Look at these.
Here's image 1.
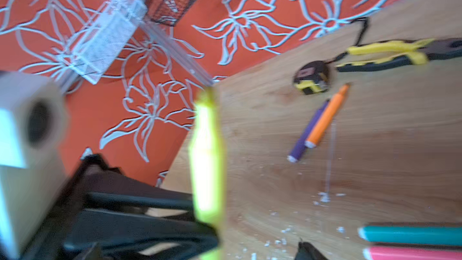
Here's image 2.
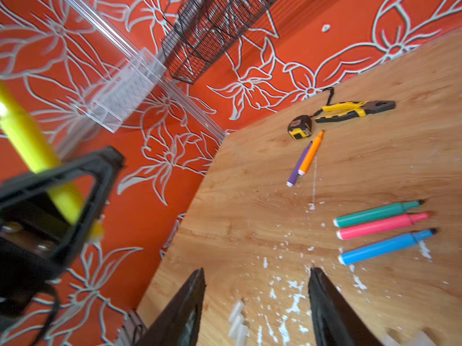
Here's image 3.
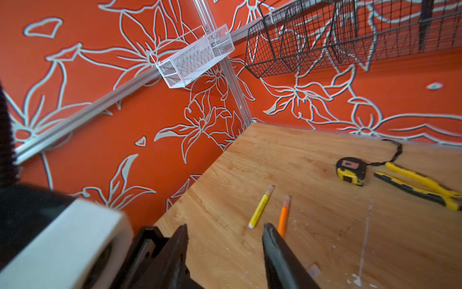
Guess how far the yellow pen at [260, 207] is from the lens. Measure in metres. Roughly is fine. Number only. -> 0.47
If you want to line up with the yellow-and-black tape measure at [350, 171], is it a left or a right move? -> right
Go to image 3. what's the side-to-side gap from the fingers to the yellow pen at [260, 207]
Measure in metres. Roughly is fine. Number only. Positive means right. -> +0.10
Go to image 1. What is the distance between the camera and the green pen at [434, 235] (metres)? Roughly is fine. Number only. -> 0.20
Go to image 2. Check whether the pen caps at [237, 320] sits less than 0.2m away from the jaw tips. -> Nope.
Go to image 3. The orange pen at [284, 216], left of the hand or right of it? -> right
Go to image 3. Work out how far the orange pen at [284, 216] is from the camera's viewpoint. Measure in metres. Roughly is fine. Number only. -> 0.42
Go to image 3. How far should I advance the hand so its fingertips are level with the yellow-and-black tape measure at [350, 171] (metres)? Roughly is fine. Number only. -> 0.26
